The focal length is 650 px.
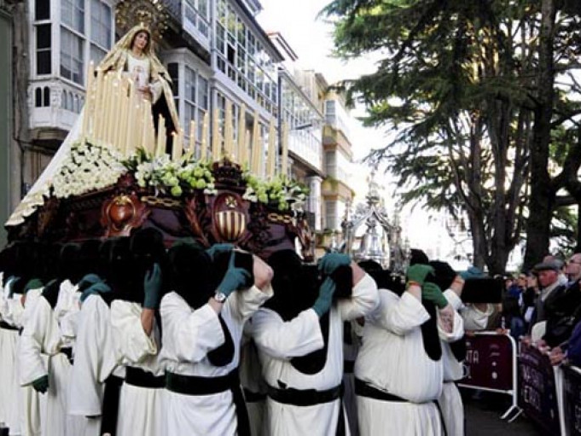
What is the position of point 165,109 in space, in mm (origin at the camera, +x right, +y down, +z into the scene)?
(-1712, -1481, 8948)

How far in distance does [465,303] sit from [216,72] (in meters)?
18.6

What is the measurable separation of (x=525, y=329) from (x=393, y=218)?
10.1 ft

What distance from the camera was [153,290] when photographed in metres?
4.19

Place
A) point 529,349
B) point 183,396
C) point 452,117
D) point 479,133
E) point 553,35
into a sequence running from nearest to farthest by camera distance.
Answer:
1. point 183,396
2. point 529,349
3. point 553,35
4. point 452,117
5. point 479,133

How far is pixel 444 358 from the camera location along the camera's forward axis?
504 centimetres

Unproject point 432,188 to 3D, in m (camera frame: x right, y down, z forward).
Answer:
(5.35, -1.10, 24.46)

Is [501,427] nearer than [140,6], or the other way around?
[501,427]

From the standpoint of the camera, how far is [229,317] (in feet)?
13.0

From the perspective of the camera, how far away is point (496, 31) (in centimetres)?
1113

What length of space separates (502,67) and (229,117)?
388 inches

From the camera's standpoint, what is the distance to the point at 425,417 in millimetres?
4473

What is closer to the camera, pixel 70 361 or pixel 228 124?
pixel 70 361

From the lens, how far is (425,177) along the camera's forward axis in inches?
942

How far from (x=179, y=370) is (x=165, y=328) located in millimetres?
271

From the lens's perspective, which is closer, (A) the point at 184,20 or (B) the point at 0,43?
(B) the point at 0,43

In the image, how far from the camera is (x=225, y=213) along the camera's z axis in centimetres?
684

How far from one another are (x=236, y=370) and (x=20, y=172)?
12.5 m

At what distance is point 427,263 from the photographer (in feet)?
16.0

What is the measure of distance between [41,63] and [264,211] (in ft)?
32.4

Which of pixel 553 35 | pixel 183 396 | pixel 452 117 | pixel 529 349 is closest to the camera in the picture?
pixel 183 396

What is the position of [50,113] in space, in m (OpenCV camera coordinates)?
(-5.33, -2.34, 14.64)

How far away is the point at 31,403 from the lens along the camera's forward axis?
6339mm
